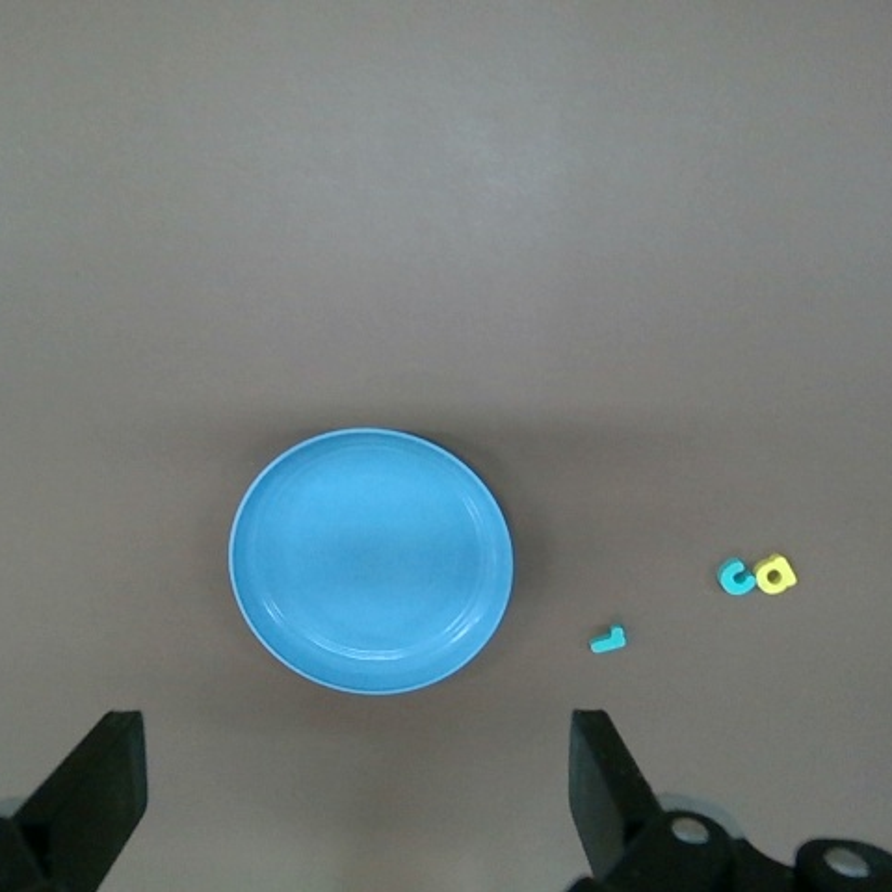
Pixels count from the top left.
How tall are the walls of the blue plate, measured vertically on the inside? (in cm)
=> 2cm
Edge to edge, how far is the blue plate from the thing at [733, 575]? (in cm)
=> 15cm
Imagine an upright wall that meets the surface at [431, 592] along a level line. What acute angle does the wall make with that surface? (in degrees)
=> 87°
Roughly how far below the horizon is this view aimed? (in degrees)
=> 77°
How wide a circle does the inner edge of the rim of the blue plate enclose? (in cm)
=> 19cm
